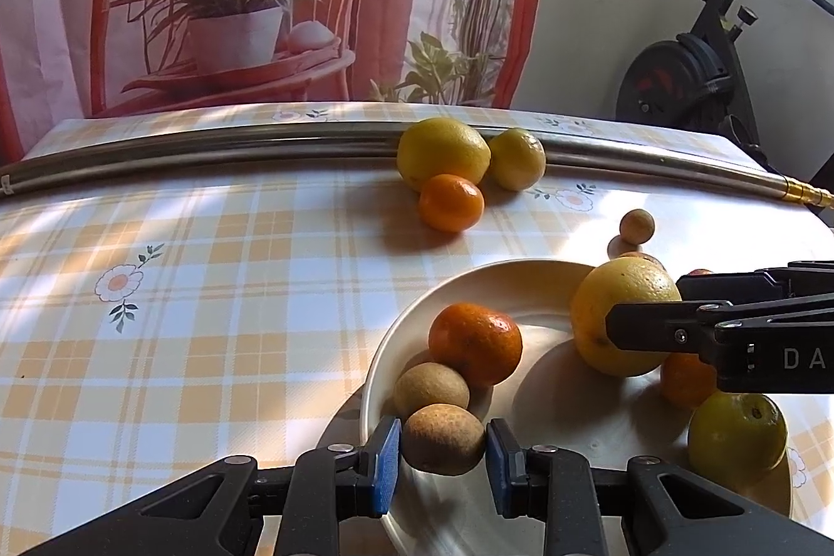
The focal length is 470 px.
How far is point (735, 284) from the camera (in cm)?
19.1
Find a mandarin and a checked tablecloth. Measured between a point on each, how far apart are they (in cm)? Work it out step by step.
Mandarin: at (475, 343), depth: about 18.4 cm
Checked tablecloth: at (198, 282), depth: about 23.3 cm
Gap across the image: about 14.9 cm
Depth gap = 23.3 - 18.4 = 4.9 cm
Distance = sqrt(gap across the image^2 + depth gap^2) = sqrt(14.9^2 + 4.9^2) = 15.7 cm
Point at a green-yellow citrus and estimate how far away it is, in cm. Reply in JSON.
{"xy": [735, 440], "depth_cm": 16.3}
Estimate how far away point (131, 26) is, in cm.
39.0
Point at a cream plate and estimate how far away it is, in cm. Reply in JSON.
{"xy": [386, 357], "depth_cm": 18.5}
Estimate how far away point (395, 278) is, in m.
0.256
